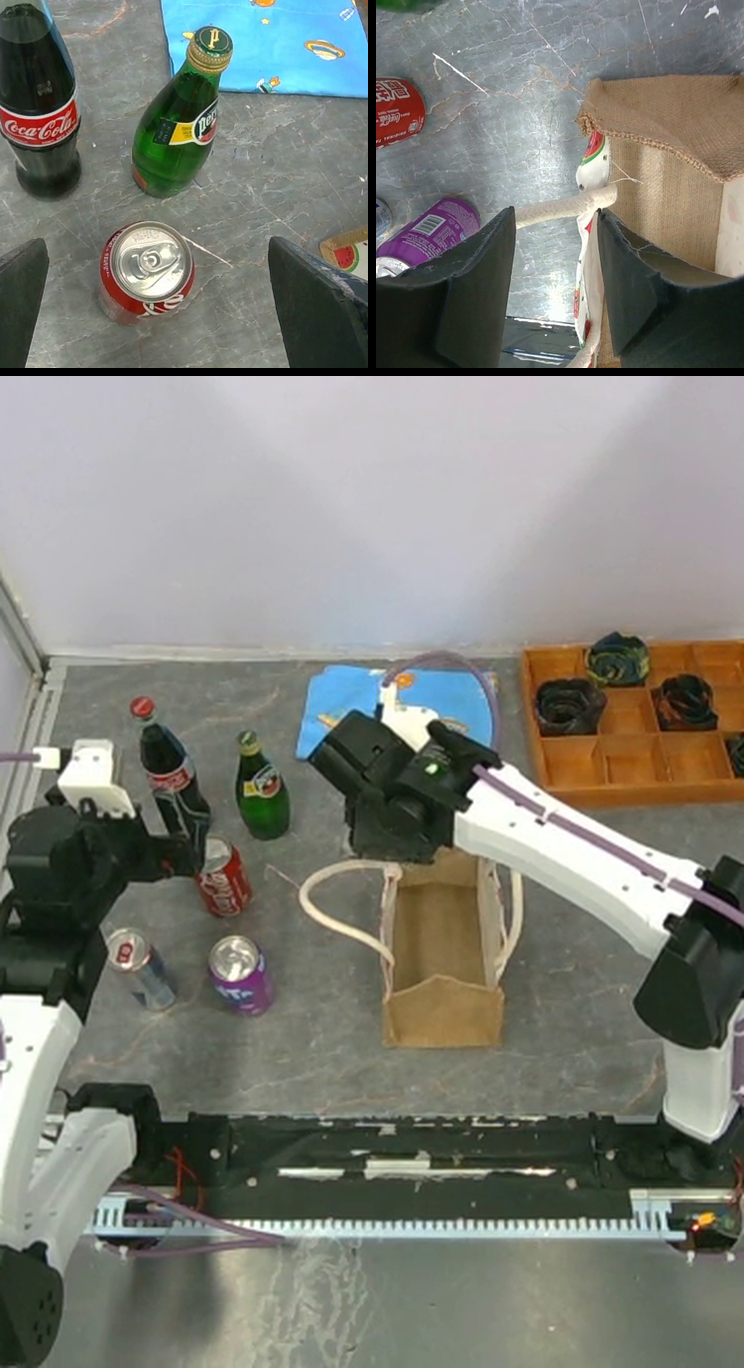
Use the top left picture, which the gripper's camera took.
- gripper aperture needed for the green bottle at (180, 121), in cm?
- 5.1 cm.
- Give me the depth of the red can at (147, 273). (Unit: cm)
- 24.7 cm.
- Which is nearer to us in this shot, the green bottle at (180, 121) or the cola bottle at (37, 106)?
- The cola bottle.
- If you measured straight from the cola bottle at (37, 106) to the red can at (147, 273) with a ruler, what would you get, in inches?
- 4.9 in.
